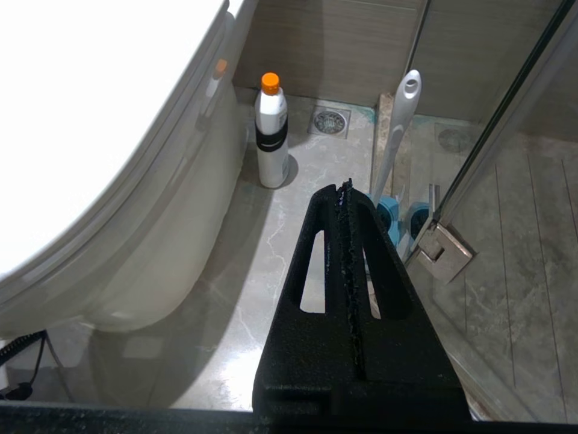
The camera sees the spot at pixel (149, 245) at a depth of fifty-three centimetres.
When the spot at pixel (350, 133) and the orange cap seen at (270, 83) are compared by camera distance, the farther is the spot at pixel (350, 133).
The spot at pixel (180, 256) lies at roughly sixty-two centimetres from the camera.
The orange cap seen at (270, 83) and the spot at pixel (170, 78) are twenty-four centimetres apart.
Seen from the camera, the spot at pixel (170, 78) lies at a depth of thirty-six centimetres.
